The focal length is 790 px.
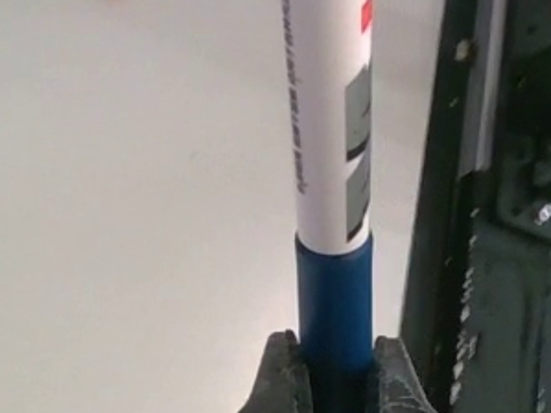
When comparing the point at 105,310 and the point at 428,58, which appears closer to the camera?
the point at 105,310

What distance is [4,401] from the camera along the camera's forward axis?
355 mm

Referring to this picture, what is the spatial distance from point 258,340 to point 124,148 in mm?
120

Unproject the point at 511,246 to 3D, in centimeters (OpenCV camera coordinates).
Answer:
(15.1, 2.5, 49.2)

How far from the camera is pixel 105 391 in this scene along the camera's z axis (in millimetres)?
373

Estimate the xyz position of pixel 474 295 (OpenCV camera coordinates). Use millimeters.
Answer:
(122, 54, 471)

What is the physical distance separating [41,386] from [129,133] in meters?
0.134

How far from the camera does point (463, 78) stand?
528 millimetres

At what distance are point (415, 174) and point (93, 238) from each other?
7.92 inches

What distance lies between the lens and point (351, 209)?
102 mm

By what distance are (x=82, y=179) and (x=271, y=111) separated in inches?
4.55

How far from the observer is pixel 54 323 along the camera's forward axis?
14.73 inches

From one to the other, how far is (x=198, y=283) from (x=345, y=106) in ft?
1.060

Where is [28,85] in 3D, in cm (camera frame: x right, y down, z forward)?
(-11.9, -5.8, 40.5)

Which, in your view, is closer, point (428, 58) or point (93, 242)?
point (93, 242)

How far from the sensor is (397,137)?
490mm

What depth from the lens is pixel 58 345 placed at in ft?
1.219

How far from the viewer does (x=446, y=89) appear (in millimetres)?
520

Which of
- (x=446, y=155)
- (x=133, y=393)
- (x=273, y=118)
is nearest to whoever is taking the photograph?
(x=133, y=393)

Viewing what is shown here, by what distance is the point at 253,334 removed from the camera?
1.350 feet

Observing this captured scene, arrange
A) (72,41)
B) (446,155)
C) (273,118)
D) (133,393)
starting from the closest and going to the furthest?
(133,393) < (72,41) < (273,118) < (446,155)

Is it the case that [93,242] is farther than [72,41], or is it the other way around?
[72,41]

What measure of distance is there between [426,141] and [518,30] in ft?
0.350
